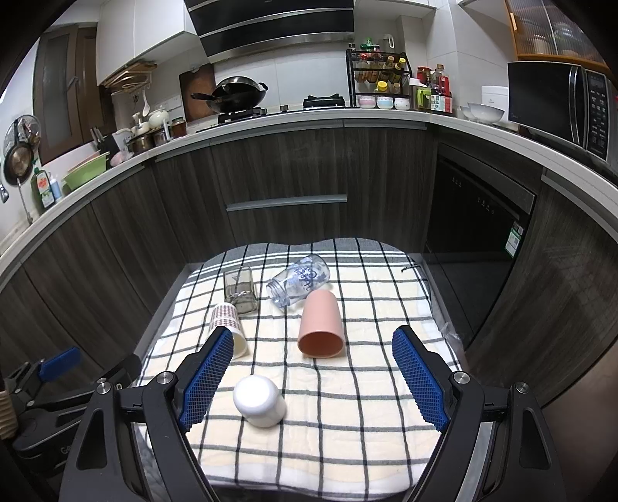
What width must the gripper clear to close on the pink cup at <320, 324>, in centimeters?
6.4 centimeters.

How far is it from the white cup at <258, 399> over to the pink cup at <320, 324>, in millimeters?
144 millimeters.

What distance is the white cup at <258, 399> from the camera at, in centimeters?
26.4 centimeters.

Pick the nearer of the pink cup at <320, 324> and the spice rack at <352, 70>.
The pink cup.

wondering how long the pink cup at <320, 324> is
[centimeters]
11.9 centimeters.

